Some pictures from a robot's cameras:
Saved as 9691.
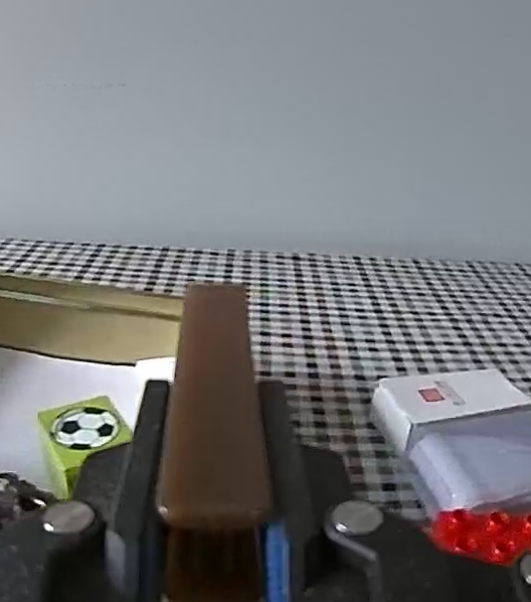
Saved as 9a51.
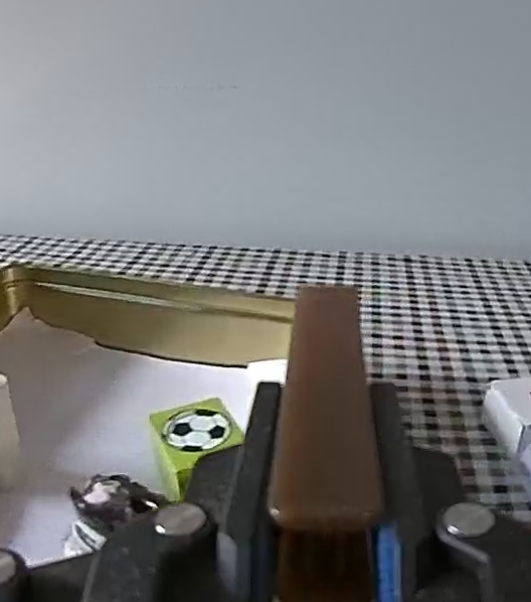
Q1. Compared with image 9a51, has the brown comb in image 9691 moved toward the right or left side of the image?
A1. left

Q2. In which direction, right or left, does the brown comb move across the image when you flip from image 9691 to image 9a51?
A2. right

